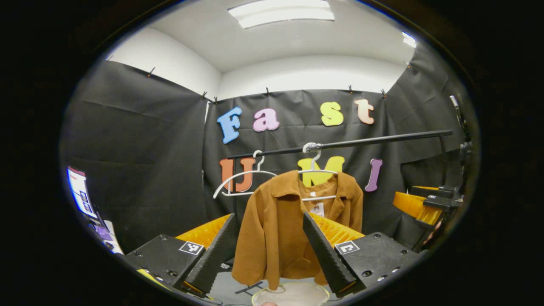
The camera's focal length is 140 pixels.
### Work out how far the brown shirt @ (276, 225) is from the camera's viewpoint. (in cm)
32.8 centimeters

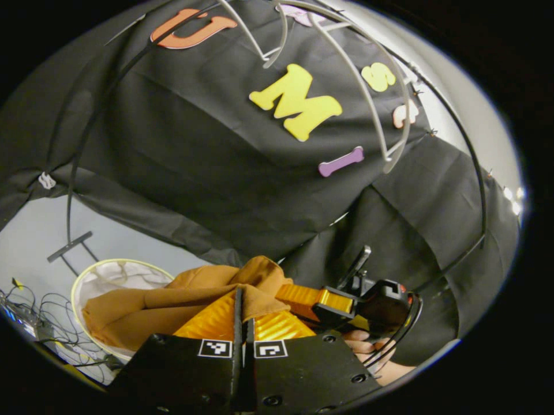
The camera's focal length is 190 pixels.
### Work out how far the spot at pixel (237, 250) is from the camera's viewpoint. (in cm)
113.5 centimeters

